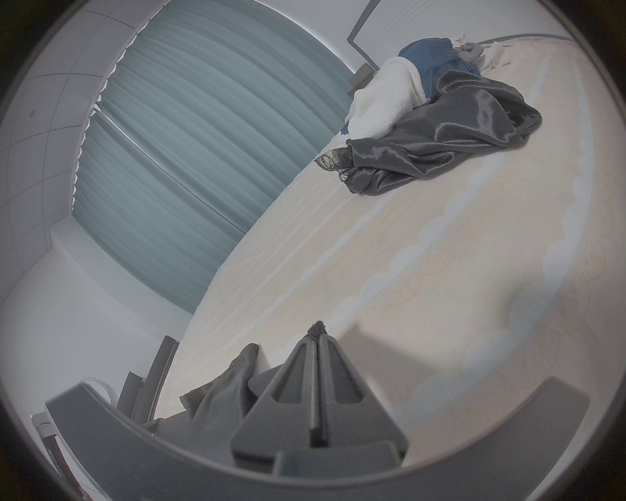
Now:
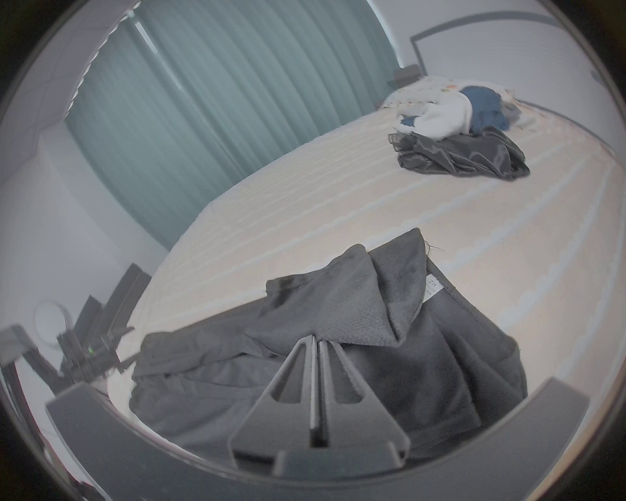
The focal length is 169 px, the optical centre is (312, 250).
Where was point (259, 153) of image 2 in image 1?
[252, 207]
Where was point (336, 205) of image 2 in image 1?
[281, 275]
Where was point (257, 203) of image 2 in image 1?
[239, 270]
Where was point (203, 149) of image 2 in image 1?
[201, 218]
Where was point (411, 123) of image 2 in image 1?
[347, 129]
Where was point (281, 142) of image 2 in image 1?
[268, 190]
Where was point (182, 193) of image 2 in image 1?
[195, 262]
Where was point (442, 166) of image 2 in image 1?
[399, 172]
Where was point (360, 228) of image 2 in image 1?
[290, 317]
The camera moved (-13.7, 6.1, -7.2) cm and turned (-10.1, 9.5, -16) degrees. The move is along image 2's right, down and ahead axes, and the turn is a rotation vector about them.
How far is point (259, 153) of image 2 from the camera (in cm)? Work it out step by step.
In image 1: (252, 207)
Lens distortion: too large to triangulate
Depth by eye ≈ 133.0 cm
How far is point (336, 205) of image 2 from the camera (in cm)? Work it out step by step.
In image 1: (281, 275)
Lens distortion: small
With the camera's turn undone = (281, 275) rotated by (10.1, -9.5, 16) degrees = (250, 232)
Parallax in x = 250 - 336 = -86 px
Pixels from centre = 250 - 312 = -62 px
Depth = (focal length · move right - pixels from centre · move ahead) / parallax = (169 · (-13.7) - (-62) · (-7.2)) / (-86) = (-2315.3 - 446.4) / (-86) = -2761.7 / (-86) = 32.1 cm
